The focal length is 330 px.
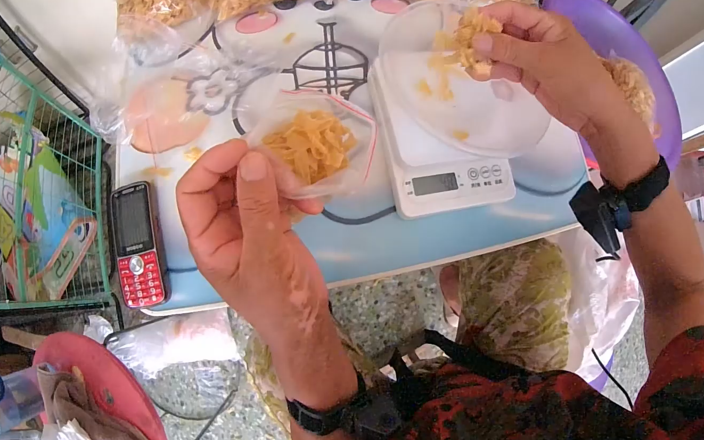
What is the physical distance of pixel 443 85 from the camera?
1.013 ft

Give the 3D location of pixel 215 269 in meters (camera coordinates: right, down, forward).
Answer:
(-0.079, 0.029, 0.177)

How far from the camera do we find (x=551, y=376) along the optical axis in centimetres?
26.3

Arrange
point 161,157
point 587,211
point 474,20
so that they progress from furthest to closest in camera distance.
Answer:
point 161,157 → point 587,211 → point 474,20

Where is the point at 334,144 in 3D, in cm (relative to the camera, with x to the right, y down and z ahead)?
(-1.2, -5.2, 22.4)

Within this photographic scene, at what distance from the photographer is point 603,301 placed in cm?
34.8

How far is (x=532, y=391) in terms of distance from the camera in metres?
0.248

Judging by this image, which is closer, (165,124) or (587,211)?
(587,211)

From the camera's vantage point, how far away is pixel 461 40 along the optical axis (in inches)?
8.90

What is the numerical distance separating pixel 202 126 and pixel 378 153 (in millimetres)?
188

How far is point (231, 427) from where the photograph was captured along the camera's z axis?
744mm

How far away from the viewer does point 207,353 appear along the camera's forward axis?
666 millimetres

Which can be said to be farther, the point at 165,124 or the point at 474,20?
the point at 165,124

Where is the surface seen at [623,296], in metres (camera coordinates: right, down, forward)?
(0.530, 0.153, 0.465)

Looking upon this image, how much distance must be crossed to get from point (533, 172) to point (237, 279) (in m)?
0.360

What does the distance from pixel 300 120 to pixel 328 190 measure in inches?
2.29

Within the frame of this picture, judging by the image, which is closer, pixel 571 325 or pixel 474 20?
pixel 474 20

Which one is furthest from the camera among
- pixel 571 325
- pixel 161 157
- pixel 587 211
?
pixel 571 325

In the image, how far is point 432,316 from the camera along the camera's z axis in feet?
2.769

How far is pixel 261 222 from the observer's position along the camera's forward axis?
170 millimetres

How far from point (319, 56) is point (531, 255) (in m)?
0.356

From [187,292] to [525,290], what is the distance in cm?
39.2

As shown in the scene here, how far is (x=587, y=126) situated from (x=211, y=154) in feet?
0.899
